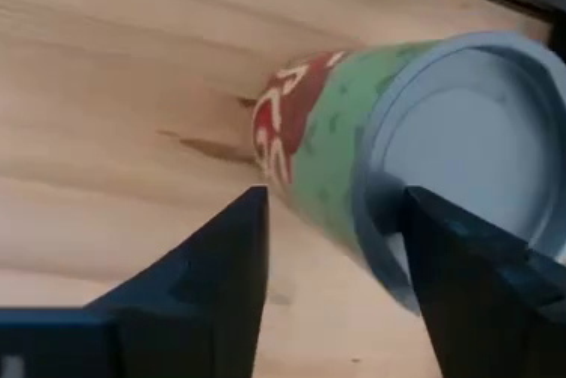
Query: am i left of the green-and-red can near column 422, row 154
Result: yes
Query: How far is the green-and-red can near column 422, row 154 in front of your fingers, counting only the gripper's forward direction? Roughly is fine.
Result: roughly 5 millimetres
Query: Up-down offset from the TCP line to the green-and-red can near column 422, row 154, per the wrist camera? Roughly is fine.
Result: up by 10 millimetres
